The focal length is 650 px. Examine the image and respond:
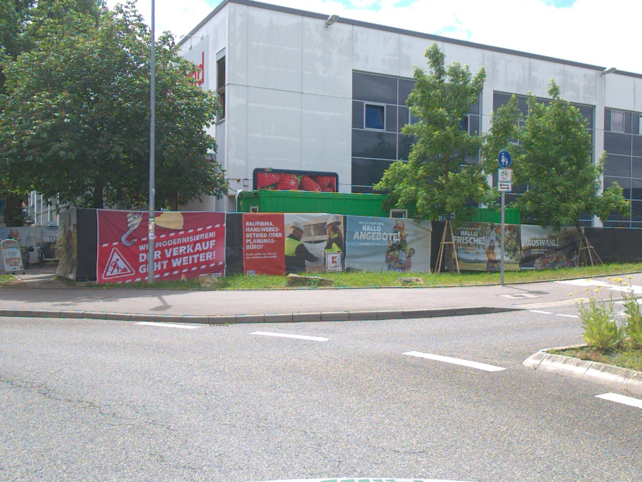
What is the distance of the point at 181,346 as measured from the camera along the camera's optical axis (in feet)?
30.6

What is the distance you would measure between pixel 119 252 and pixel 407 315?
9.49 metres

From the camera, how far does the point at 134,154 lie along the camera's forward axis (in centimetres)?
1718

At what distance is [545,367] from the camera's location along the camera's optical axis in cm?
729

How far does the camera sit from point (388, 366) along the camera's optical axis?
7684mm

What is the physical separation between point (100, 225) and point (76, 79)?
3749 mm

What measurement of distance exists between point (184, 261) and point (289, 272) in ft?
10.5

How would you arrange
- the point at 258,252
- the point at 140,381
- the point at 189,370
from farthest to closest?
the point at 258,252 → the point at 189,370 → the point at 140,381

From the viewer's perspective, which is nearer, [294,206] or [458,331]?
[458,331]

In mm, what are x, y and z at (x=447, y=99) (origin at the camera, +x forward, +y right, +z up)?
(23026, 4498, 4767)

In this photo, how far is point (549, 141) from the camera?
82.9 feet

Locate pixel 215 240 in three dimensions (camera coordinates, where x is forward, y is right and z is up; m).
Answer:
(18.91, -3.03, 0.02)

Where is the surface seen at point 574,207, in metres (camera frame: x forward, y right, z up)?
(23.85, 9.36, 1.19)

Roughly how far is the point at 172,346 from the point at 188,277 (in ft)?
30.7

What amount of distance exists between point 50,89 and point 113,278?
598 cm

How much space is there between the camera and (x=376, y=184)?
29.0 m

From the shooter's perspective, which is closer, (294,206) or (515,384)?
(515,384)

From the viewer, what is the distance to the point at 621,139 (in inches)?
1433

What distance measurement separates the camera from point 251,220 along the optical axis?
19463 mm

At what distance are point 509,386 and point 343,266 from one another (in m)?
14.6

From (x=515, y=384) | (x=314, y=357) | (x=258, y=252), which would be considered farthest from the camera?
(x=258, y=252)

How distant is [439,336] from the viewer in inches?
388

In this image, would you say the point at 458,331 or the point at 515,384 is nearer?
the point at 515,384
